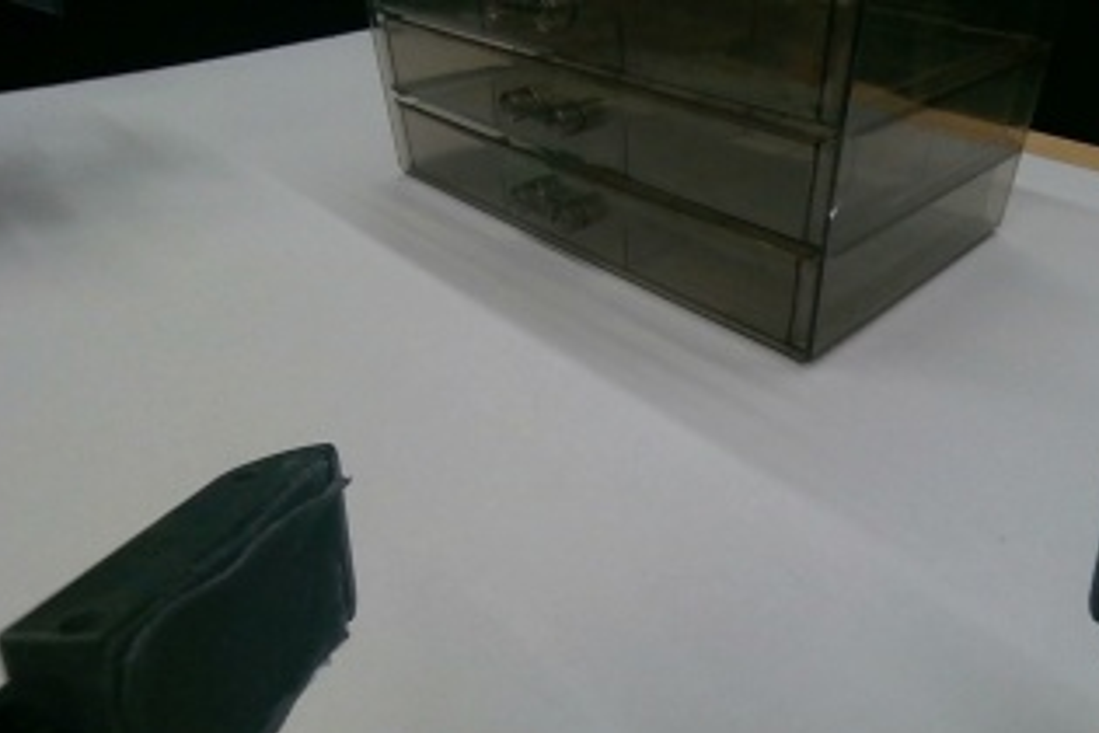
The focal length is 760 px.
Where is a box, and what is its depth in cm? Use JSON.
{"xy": [703, 141], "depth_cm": 21.9}
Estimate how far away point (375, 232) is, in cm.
30.9
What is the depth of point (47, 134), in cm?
40.8
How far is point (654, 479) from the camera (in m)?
0.190
